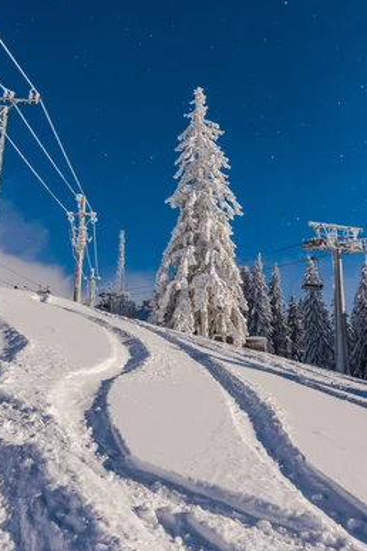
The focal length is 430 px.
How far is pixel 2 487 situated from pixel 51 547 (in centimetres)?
81

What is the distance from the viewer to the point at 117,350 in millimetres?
7794

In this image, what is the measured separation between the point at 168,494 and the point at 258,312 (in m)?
35.3

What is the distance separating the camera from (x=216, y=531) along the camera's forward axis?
2.63 metres

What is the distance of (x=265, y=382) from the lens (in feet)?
21.6

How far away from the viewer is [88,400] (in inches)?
195

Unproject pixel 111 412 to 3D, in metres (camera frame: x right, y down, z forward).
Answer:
(-0.68, 1.31, 4.55)

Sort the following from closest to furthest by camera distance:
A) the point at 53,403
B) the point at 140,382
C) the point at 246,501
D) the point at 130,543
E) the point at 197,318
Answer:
1. the point at 130,543
2. the point at 246,501
3. the point at 53,403
4. the point at 140,382
5. the point at 197,318

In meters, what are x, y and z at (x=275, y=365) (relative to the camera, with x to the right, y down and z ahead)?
(1.86, 1.76, 8.83)

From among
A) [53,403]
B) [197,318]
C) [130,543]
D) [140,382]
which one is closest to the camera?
[130,543]

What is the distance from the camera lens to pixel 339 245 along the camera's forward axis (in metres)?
20.3

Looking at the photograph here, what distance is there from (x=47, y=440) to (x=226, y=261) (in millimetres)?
14932

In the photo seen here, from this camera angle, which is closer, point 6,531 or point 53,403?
point 6,531

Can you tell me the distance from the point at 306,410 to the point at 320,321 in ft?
114

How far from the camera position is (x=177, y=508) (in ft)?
9.43

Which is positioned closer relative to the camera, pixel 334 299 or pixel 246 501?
pixel 246 501

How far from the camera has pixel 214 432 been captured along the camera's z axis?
416 cm

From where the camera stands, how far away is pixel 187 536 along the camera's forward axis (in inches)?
103

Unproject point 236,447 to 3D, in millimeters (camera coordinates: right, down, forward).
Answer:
(463, 1421, 3827)

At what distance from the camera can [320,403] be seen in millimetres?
5751

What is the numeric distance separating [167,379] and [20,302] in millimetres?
7137

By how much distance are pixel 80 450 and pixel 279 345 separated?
1500 inches

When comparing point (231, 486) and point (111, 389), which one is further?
point (111, 389)
